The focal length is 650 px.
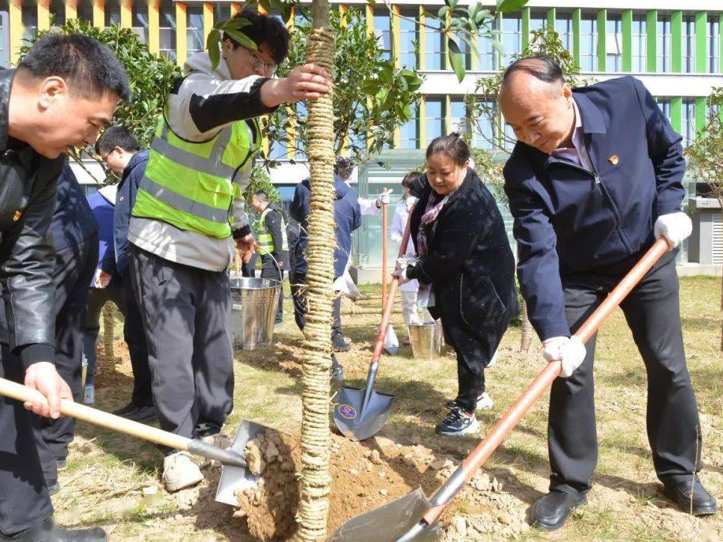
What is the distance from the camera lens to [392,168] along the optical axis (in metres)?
17.4

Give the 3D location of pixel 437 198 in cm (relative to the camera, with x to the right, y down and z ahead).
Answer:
(52, -50, 450)

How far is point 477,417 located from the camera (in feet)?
14.8

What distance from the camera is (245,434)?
277cm

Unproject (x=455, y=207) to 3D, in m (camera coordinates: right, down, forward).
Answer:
(0.61, -0.41, 4.23)

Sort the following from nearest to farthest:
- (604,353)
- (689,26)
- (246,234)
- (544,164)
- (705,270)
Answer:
(544,164)
(246,234)
(604,353)
(705,270)
(689,26)

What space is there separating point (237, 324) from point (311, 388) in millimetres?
4542

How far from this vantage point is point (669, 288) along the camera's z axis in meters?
2.89

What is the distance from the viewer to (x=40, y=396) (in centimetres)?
225

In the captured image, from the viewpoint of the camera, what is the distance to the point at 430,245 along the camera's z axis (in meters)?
4.35

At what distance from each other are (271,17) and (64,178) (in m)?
1.50

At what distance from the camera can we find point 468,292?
4.25 metres

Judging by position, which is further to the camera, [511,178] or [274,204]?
[274,204]

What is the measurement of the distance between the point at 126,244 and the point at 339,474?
2355 mm

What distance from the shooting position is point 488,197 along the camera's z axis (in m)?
4.49

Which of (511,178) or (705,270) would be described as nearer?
(511,178)

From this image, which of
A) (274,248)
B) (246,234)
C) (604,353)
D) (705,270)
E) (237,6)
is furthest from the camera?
(237,6)

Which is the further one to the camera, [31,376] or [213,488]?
[213,488]

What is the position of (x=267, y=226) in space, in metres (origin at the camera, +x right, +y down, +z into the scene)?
(-1.36, -0.65, 9.40)

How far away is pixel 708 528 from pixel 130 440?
317cm

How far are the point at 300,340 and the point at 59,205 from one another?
4576 millimetres

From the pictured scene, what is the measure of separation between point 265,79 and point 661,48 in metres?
28.8

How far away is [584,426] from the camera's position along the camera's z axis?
2927 mm
